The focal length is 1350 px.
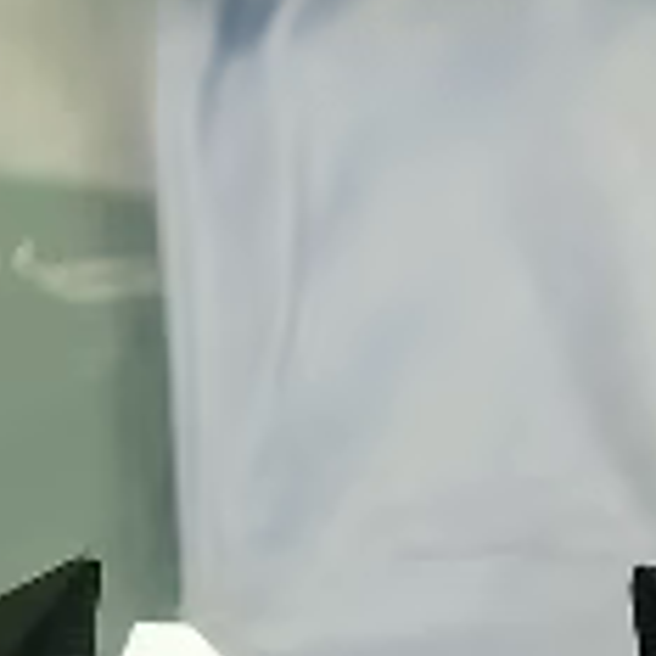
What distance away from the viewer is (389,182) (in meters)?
0.281

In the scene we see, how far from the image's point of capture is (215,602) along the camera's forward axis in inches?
11.73

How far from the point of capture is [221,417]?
0.283 metres

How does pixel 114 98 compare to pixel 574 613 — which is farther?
pixel 574 613

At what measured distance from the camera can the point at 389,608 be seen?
32.0 centimetres

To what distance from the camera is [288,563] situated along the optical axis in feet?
0.994

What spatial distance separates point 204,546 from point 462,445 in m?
0.065

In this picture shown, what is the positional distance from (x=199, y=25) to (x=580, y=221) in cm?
10.2

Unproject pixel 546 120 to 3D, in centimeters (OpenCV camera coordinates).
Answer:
(4.7, -4.5, 29.2)

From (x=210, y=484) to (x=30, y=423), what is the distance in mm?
43

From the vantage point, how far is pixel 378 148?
10.92 inches

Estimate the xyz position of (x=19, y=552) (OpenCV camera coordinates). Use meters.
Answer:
(-0.062, 0.045, 0.273)

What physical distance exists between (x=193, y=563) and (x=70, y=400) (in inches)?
1.95

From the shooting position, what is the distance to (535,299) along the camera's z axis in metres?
0.307

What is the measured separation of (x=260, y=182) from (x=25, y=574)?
0.304ft

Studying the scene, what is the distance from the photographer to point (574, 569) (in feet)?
1.120

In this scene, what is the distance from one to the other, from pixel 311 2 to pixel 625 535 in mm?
165

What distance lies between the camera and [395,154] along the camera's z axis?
27.9 cm

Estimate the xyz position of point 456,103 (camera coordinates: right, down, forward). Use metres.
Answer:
(0.027, -0.047, 0.282)
